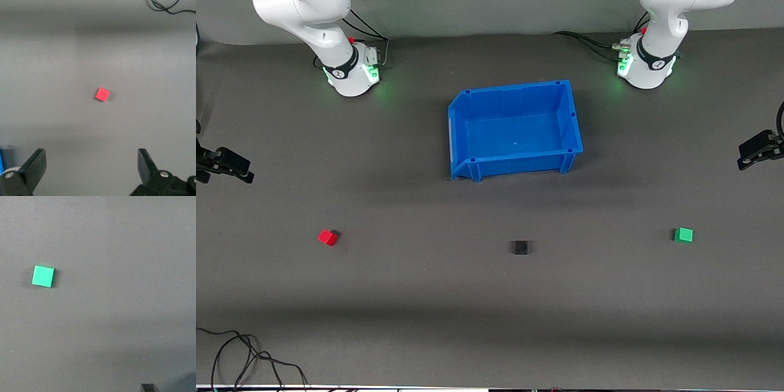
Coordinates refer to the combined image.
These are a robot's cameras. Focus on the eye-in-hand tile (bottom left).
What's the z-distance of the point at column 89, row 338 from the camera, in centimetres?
60.2
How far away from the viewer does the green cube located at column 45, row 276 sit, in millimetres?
565
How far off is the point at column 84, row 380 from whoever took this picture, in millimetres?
613
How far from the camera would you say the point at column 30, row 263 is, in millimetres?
570
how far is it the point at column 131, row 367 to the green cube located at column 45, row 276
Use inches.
10.2
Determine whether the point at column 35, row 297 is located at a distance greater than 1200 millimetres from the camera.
No.
